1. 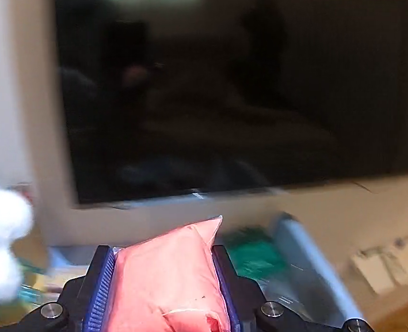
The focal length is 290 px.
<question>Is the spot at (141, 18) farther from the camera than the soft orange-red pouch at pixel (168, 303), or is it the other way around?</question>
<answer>The spot at (141, 18).</answer>
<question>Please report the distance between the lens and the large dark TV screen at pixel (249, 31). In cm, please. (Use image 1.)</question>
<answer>Approx. 29.9 centimeters.</answer>
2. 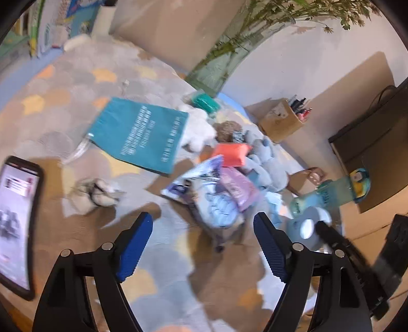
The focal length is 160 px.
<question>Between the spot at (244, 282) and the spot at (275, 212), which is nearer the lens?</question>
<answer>The spot at (244, 282).</answer>
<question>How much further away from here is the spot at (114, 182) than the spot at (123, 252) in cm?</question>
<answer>Approx. 10.2 centimeters.</answer>
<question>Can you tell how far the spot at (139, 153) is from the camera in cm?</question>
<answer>Approx. 18.9 centimeters.</answer>
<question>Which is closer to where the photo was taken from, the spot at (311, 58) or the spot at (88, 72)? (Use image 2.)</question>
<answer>The spot at (88, 72).</answer>
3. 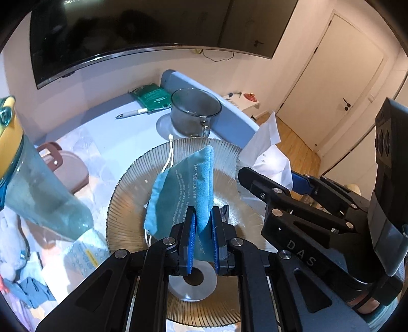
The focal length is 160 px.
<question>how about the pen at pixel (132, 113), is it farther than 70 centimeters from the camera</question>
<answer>No.</answer>
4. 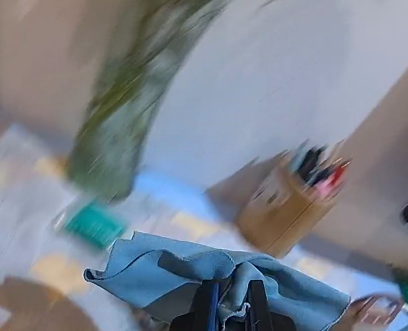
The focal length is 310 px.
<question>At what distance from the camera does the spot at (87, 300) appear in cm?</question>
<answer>Approx. 25.2 centimeters.</answer>
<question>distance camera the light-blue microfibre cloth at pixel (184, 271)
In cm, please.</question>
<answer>Approx. 12.8 centimeters.</answer>
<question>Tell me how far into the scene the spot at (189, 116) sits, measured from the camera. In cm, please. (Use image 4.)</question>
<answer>Approx. 39.7 centimeters.</answer>
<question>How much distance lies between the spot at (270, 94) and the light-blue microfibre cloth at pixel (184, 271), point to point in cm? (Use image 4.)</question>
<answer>Approx. 29.6 centimeters.</answer>
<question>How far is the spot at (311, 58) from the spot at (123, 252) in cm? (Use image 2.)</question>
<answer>Approx. 51.3 centimeters.</answer>
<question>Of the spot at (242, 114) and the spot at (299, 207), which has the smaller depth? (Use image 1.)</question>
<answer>The spot at (242, 114).</answer>
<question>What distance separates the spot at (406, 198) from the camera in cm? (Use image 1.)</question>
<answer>Approx. 67.9 centimeters.</answer>
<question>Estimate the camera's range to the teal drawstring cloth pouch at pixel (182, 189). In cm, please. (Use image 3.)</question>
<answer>Approx. 14.3 centimeters.</answer>
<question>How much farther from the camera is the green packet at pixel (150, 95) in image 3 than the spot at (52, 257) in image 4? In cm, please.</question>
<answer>10.5 centimeters.</answer>
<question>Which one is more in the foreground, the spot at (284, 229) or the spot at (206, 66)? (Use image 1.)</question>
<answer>The spot at (206, 66).</answer>
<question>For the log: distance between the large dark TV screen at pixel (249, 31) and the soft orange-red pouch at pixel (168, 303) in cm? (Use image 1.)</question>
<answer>Approx. 29.7 centimeters.</answer>
